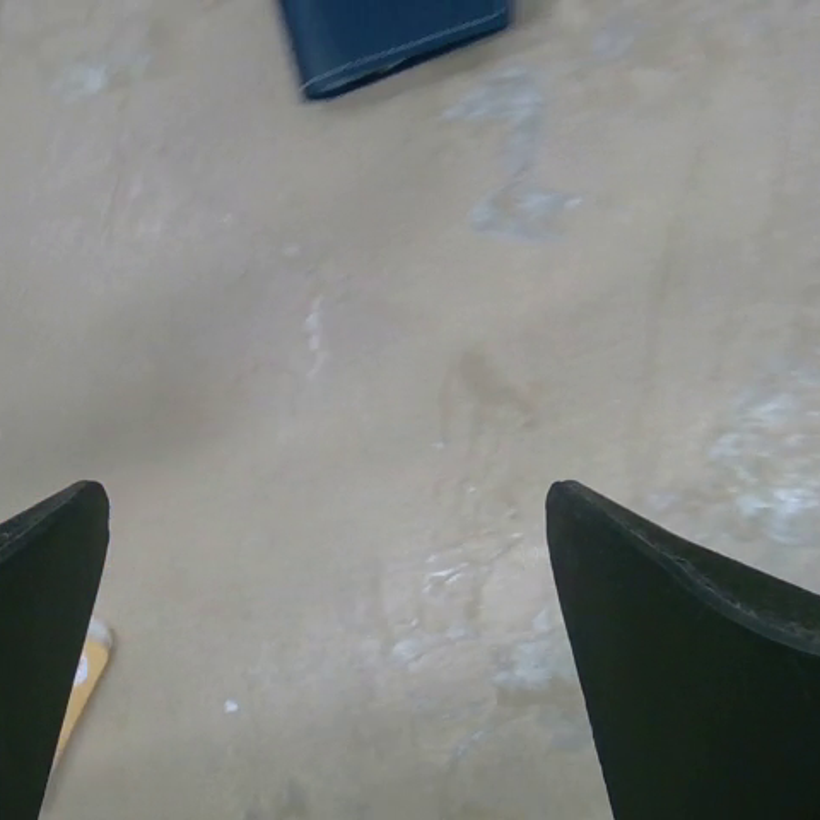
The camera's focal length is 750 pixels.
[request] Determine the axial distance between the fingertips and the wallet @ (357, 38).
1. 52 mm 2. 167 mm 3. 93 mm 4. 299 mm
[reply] 2.
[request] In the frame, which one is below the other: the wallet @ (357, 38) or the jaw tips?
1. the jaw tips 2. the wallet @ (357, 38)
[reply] 1.
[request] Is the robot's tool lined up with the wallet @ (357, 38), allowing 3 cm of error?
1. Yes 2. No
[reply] 1.
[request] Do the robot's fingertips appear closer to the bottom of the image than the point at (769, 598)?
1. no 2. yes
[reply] 1.
